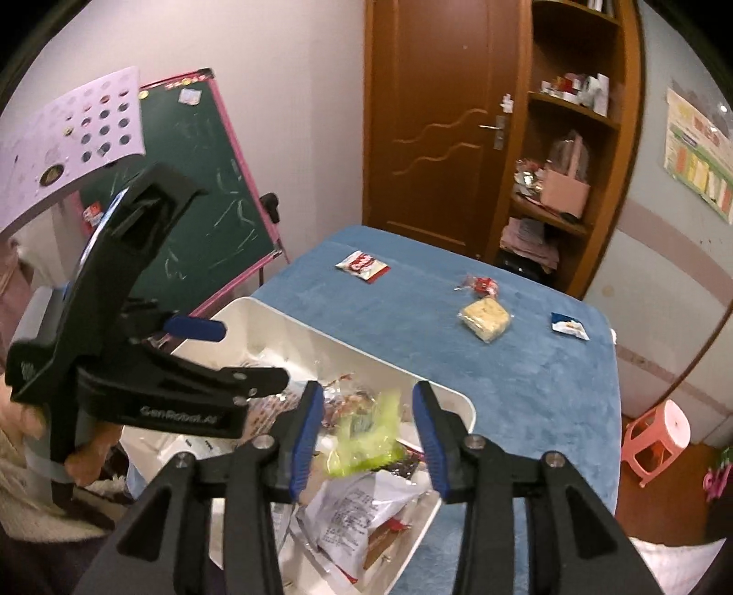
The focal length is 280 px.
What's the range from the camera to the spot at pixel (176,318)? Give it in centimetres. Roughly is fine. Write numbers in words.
Seventeen centimetres.
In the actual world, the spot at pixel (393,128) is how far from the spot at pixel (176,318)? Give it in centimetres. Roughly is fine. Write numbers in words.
One hundred sixty-one centimetres.
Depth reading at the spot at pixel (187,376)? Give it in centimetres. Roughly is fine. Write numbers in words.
Eleven centimetres.
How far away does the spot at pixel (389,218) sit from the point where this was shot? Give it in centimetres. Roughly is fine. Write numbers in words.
One hundred seventy-four centimetres.
